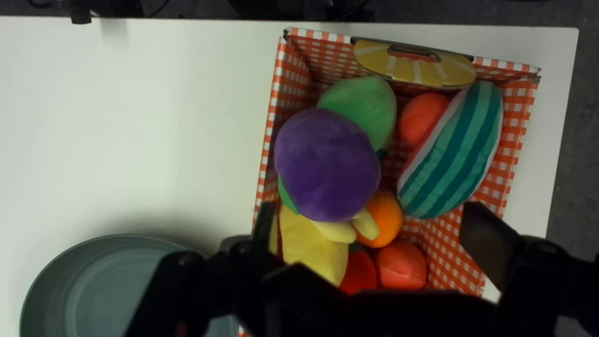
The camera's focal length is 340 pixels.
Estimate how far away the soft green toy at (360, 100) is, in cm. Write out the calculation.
Physical size ≈ 6.0 cm
Edges: (336, 82), (394, 126)
Apparent size = √((394 - 336)² + (126 - 82)²) = 73 px
Distance from the camera = focal length · physical size / apparent size = 340 · 6.0 / 73 = 27.9 cm
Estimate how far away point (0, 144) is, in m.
0.359
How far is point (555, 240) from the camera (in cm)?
112.9
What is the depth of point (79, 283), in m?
0.373
